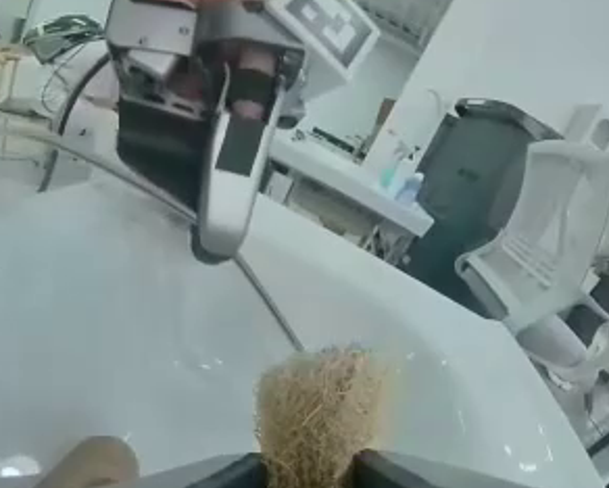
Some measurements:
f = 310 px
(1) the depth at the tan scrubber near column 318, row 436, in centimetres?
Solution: 8.2 centimetres
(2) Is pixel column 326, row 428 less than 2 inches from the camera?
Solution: nope
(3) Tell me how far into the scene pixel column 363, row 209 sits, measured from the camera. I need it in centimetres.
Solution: 85.8 centimetres
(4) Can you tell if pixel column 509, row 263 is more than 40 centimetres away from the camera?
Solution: yep
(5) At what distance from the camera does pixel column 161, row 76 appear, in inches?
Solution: 6.5 inches
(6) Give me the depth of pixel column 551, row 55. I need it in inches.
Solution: 74.9 inches
